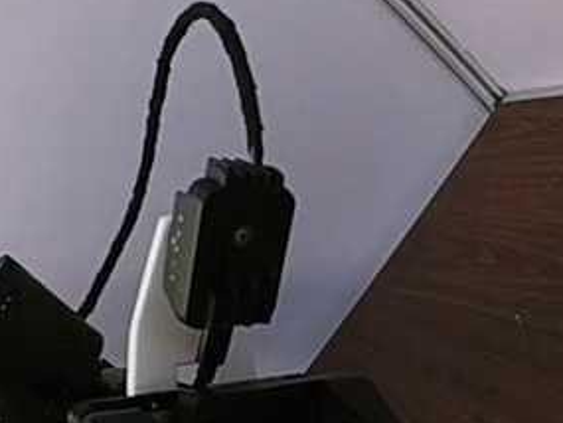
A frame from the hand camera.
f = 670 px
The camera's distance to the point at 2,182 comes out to 73.6 cm.
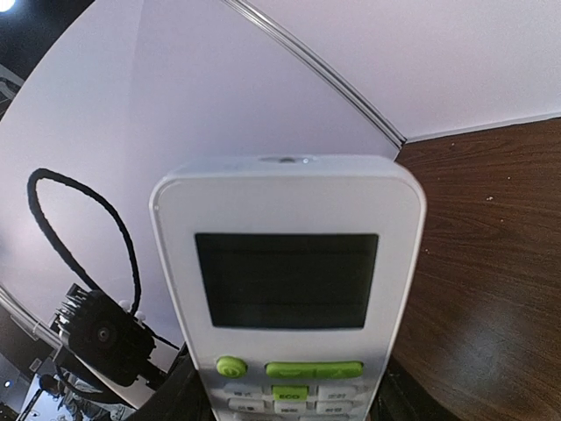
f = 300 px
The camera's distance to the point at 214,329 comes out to 6.7 cm.
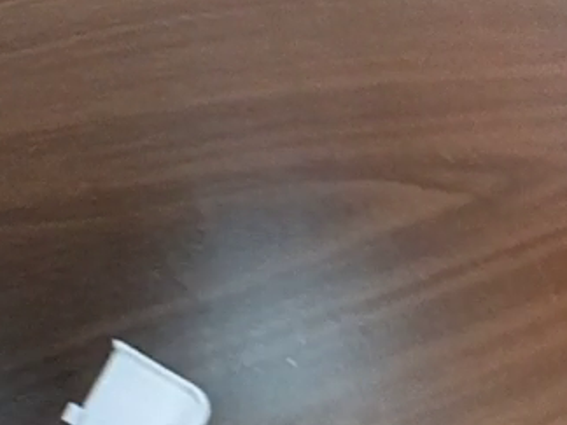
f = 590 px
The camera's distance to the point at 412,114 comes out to 23.4 cm.
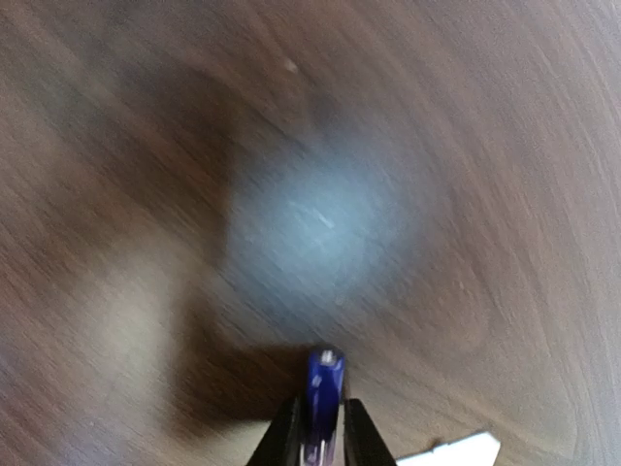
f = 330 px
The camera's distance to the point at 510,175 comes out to 10.1 cm.
